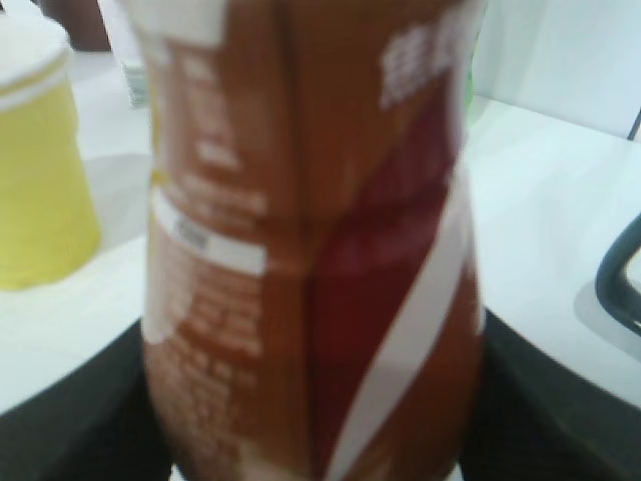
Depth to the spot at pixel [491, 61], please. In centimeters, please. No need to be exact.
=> Approximately 33 centimeters.
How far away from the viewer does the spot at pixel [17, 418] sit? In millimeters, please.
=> Approximately 70 millimeters.
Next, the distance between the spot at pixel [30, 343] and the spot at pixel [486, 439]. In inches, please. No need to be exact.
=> Approximately 7 inches.
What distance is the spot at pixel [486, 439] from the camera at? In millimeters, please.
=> Approximately 88 millimeters.
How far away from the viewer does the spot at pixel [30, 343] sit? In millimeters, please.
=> Approximately 182 millimeters.
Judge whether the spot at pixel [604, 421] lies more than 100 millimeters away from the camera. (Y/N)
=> N.
